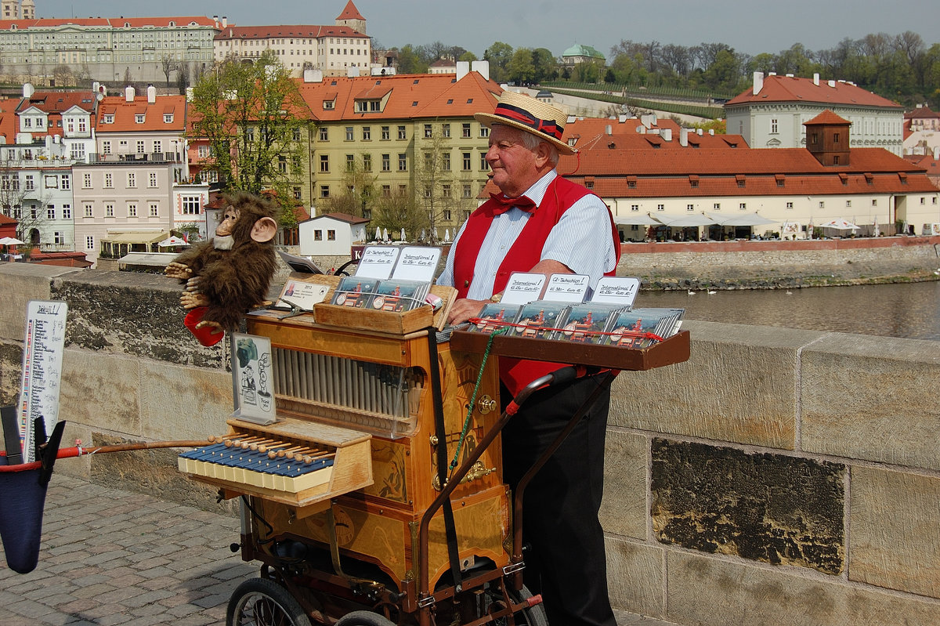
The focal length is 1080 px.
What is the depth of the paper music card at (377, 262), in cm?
289.8
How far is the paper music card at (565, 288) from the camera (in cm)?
266.2
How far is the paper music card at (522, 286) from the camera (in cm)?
273.8
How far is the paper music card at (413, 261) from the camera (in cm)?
281.8
